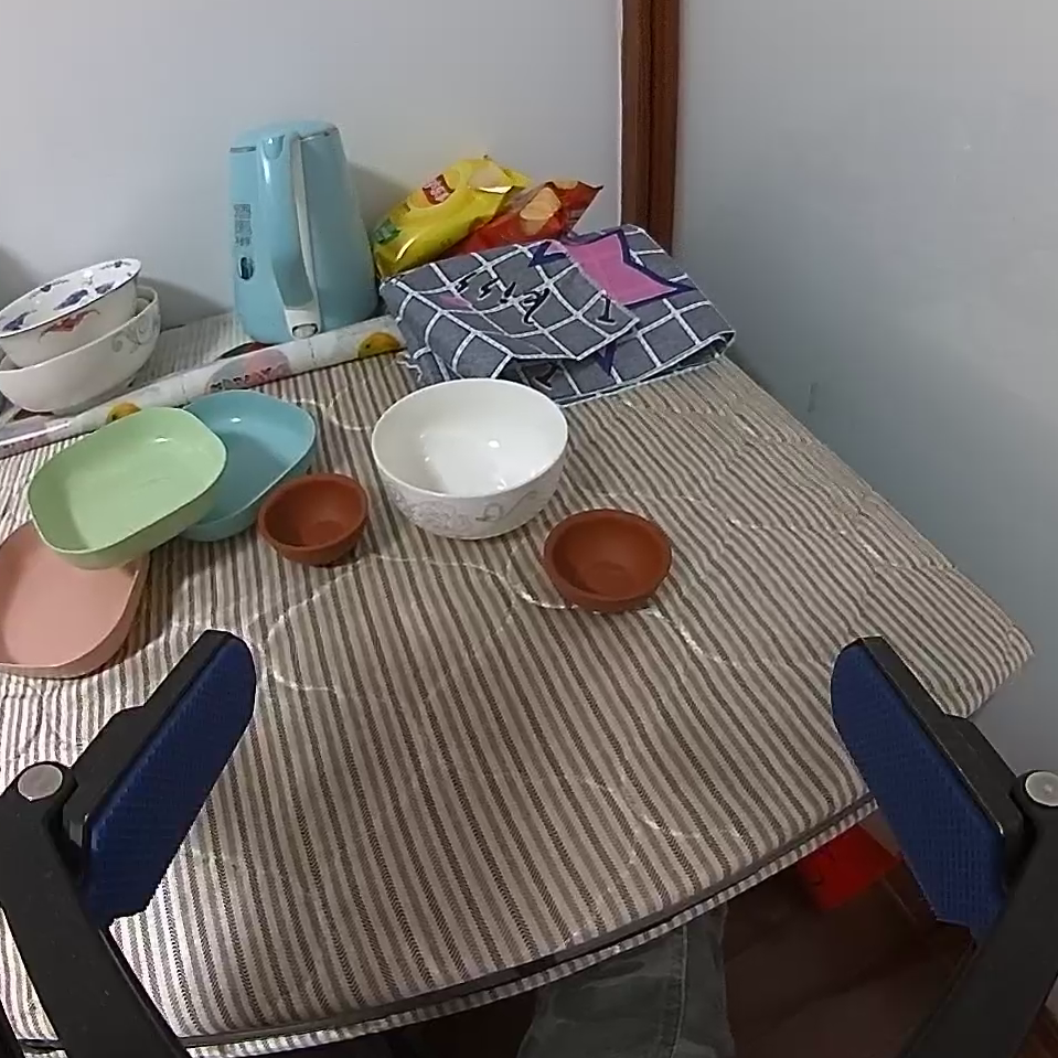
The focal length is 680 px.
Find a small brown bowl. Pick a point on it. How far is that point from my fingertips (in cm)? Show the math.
Where the fingertips would meet: pixel (551, 633), depth ≈ 12.9 cm
Small brown bowl: pixel (607, 560), depth ≈ 39.8 cm
Forward = object depth - fingertip depth = 39.8 - 12.9 = 26.9 cm
Right of the fingertips ≈ 3.5 cm
Down from the fingertips ≈ 3.1 cm
Total distance = √(forward² + right² + down²) = √(26.9² + 3.5² + 3.1²) = 27.3 cm
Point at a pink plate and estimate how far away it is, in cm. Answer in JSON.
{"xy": [43, 616], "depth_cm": 35.5}
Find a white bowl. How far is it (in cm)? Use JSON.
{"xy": [466, 456], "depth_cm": 46.1}
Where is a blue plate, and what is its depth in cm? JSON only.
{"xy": [269, 436], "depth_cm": 49.9}
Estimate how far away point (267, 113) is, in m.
0.619
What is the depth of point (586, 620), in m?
0.376
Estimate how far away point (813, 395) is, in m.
0.679
